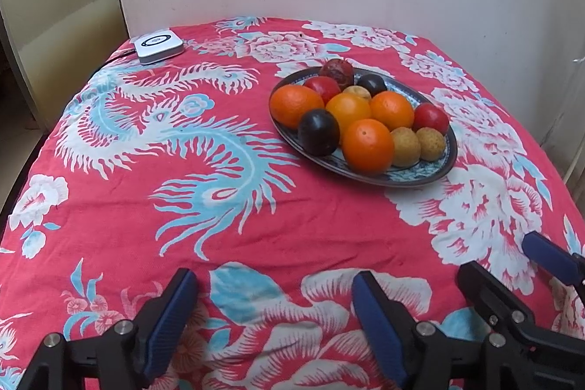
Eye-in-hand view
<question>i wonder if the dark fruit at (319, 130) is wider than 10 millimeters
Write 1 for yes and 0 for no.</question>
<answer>1</answer>
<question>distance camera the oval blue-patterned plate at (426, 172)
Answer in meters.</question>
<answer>0.154</answer>
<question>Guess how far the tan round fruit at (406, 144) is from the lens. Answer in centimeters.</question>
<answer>14.6</answer>
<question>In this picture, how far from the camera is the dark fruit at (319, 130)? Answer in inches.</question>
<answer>5.4</answer>
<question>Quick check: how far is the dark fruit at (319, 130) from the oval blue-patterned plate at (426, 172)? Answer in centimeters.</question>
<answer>8.1</answer>
